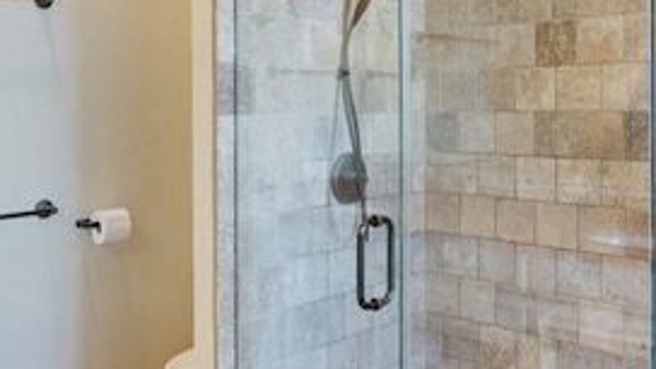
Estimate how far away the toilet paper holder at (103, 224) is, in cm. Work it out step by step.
Edges: (75, 225), (131, 216)
Physical span ≈ 20.0 cm
Span in pixels = √((131 - 75)² + (225 - 216)²) = 57 px
Focal length ≈ 790 px
Depth = focal length × physical span / span in pixels = 790 × 20.0 / 57 = 277.2 cm
